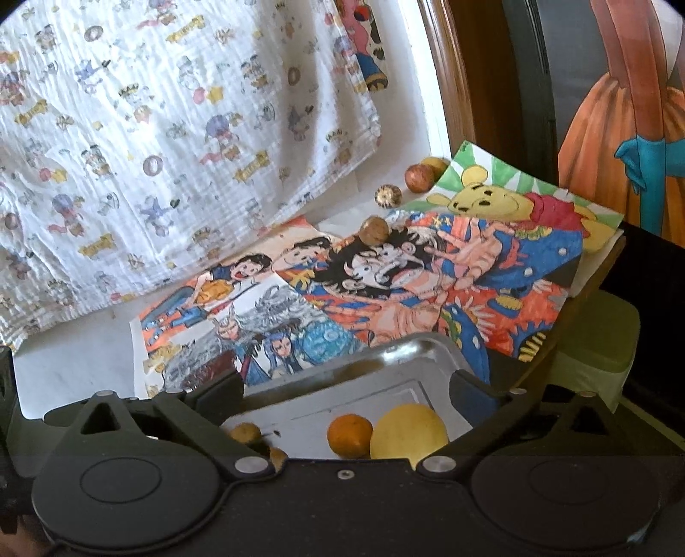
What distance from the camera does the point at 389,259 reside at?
464mm

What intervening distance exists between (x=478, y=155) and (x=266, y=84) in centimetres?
44.1

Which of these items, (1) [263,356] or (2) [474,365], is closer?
(2) [474,365]

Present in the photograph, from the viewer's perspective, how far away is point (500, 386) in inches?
9.75

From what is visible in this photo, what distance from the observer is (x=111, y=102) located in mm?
334

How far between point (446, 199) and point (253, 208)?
365 millimetres

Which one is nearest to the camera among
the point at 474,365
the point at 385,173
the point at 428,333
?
the point at 474,365

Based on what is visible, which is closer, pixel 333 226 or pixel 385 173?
pixel 333 226

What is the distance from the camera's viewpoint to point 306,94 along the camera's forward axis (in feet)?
1.65

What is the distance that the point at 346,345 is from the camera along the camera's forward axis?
34.7 centimetres

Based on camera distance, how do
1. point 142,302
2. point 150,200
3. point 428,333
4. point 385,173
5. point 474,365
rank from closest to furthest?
1. point 474,365
2. point 428,333
3. point 150,200
4. point 142,302
5. point 385,173

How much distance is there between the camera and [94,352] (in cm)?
49.9

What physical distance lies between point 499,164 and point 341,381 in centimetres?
55.1

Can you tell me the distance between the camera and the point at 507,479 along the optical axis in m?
0.05

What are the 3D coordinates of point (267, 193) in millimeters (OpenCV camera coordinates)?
(-139, -182, 535)

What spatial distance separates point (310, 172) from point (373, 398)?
1.460 feet

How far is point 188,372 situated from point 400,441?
281 millimetres

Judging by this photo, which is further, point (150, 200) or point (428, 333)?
point (150, 200)

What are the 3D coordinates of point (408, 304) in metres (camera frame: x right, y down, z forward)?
(0.073, 0.010, 0.373)

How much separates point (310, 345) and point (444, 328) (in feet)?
0.48

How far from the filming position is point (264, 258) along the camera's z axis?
1.869 ft

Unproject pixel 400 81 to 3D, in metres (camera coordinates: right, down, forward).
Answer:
(0.121, -0.474, 0.588)

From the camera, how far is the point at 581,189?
0.59 m
